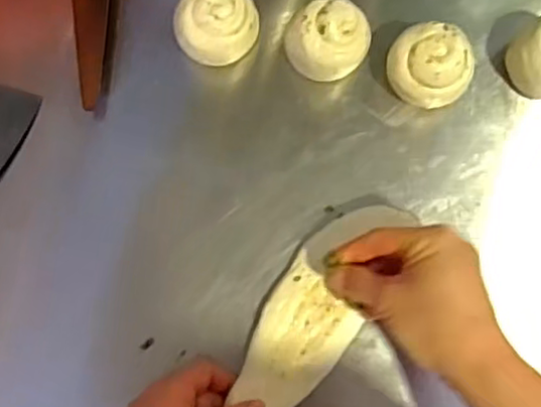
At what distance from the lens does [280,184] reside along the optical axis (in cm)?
51.4

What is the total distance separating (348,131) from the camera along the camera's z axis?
0.518m

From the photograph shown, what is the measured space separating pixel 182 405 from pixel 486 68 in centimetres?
32.8

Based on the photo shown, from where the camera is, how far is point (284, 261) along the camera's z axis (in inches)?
19.96

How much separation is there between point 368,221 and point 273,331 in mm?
104

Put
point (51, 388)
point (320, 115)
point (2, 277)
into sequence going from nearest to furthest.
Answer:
point (320, 115) → point (2, 277) → point (51, 388)

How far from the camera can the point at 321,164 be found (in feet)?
1.694

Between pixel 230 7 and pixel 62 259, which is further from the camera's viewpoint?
pixel 62 259

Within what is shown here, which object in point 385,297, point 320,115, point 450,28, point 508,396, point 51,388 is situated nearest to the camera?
point 508,396

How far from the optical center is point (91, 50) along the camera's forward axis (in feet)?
1.678

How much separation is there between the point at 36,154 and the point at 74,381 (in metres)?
0.309

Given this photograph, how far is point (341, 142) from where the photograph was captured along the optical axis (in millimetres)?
517

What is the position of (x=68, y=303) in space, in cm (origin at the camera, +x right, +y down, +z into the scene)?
(-25.8, 12.8, 87.4)

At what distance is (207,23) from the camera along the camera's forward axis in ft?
1.584

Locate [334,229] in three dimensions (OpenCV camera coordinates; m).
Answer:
(0.046, 0.018, 0.499)

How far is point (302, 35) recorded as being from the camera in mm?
481

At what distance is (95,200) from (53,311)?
15.0 cm

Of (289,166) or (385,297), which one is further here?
(289,166)

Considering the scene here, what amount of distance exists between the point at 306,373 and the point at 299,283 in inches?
2.37

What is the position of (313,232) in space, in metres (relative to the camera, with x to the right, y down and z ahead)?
(0.031, 0.021, 0.506)

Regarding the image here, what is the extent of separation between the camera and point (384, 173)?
1.688 ft

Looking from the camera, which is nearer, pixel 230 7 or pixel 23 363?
pixel 230 7

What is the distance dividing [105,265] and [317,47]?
509mm
